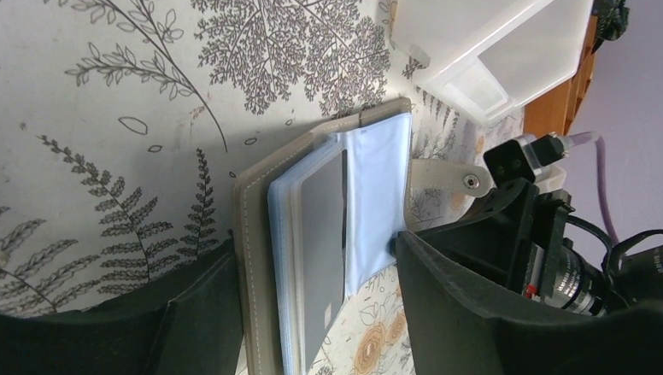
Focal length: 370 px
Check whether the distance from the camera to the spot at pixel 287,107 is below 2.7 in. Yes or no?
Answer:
No.
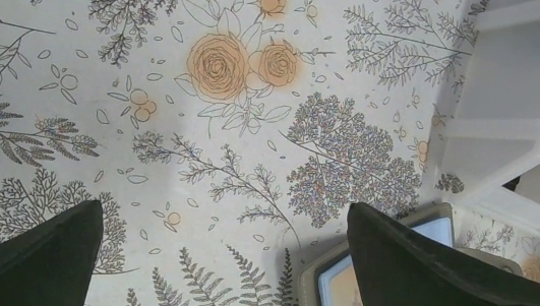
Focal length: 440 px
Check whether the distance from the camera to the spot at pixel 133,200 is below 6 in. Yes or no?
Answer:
No.
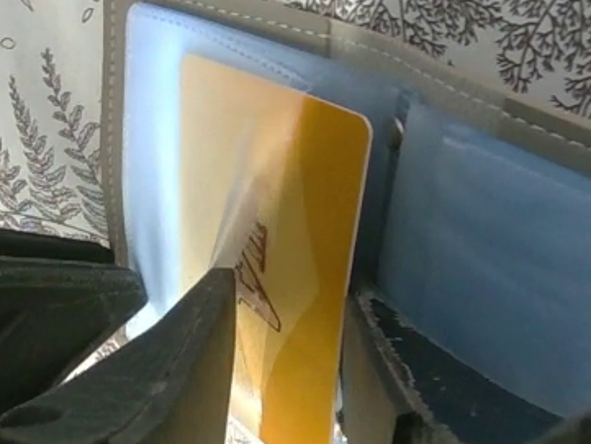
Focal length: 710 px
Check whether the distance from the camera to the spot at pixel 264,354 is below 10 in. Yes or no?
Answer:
Yes.
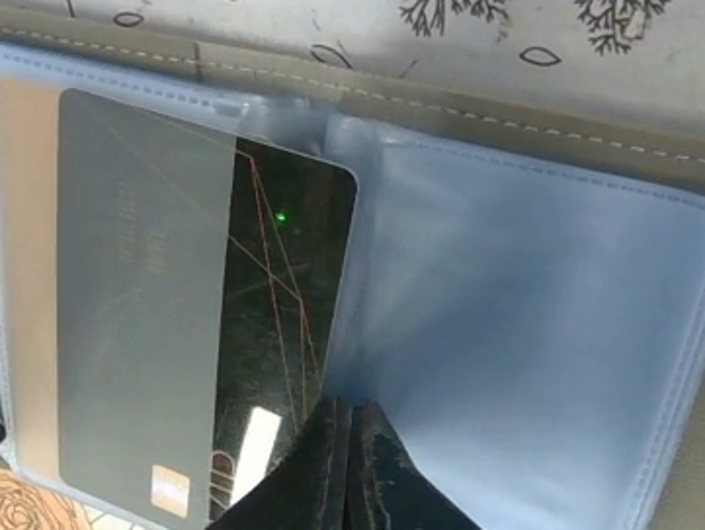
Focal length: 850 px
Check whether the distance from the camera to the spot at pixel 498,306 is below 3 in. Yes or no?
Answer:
No.
